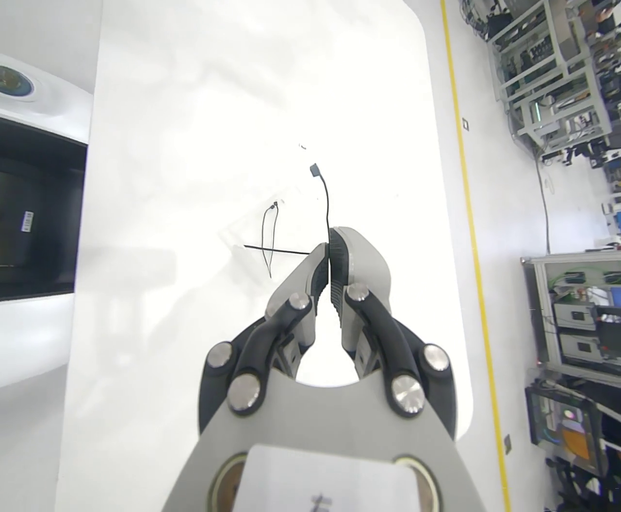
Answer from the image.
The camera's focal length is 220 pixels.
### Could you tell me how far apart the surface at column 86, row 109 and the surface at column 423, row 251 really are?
72 cm

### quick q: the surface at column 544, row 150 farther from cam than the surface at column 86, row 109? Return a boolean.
True

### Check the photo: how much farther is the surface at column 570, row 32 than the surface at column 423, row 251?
213 cm

